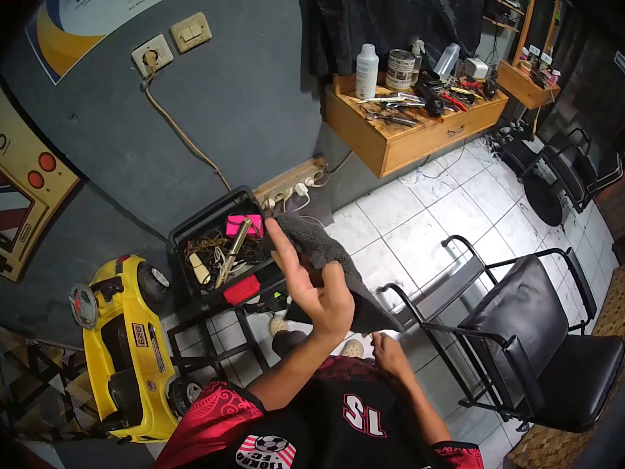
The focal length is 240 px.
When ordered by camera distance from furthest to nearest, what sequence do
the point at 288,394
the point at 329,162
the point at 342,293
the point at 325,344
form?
1. the point at 329,162
2. the point at 288,394
3. the point at 325,344
4. the point at 342,293

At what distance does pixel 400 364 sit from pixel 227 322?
120.0cm

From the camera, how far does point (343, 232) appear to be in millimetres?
1494

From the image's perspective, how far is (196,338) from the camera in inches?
50.92

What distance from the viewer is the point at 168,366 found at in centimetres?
57.9

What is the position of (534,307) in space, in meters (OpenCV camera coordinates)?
(0.869, 0.281, 0.600)

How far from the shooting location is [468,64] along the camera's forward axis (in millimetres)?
700

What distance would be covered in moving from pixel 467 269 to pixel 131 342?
4.901 feet

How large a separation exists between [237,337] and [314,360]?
1.19 metres

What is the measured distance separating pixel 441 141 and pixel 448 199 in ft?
2.94

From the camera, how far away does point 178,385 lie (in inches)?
21.42

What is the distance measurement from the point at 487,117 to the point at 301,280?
1062 mm

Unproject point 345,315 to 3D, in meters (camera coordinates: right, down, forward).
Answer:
(0.034, 0.083, 0.234)

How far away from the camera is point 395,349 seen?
0.42 metres

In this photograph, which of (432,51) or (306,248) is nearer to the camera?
(306,248)

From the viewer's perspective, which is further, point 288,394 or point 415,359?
point 415,359

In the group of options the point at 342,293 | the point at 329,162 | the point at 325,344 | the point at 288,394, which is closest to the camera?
the point at 342,293

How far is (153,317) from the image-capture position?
666 mm

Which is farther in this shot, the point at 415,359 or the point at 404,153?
the point at 415,359

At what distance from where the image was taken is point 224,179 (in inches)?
30.44

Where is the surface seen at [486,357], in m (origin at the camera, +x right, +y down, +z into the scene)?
(0.635, 0.452, 0.621)

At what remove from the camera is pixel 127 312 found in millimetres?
561

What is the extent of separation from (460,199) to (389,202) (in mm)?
549
